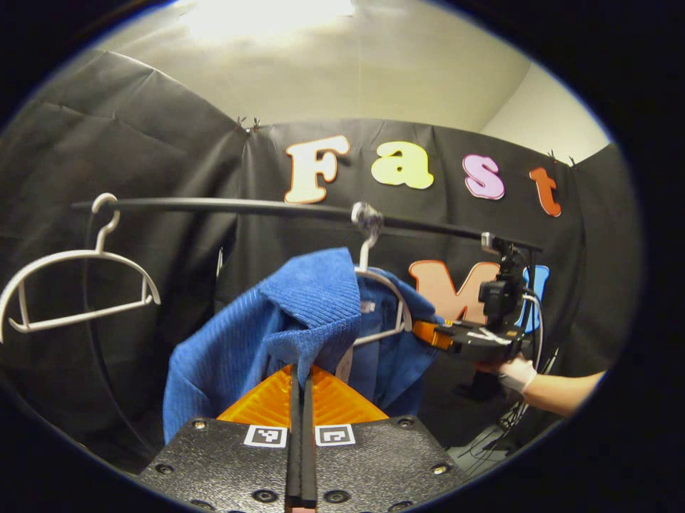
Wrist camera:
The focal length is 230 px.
### I want to know how far point (363, 180) is from the camera. Roughly is fine. Use a full sentence.
In this image, the depth of point (363, 180) is roughly 78 centimetres.

### I want to know how far point (225, 204) is from the camera. Roughly is fine. Use a full sentence.
In this image, the depth of point (225, 204) is roughly 22 centimetres.

### I want to know how far point (143, 348) is from the camera. Roughly is fine. Use a full sentence.
In this image, the depth of point (143, 348) is roughly 44 centimetres.

### I want to know how far point (389, 236) is from the camera. Roughly is fine. Use a full sentence.
In this image, the depth of point (389, 236) is roughly 72 centimetres.

### I want to know how far point (160, 201) is from the camera. Roughly is fine. Use a full sentence.
In this image, the depth of point (160, 201) is roughly 20 centimetres.

### I want to know how far point (484, 239) is from the camera. Roughly is fine. Use a full sentence.
In this image, the depth of point (484, 239) is roughly 31 centimetres.

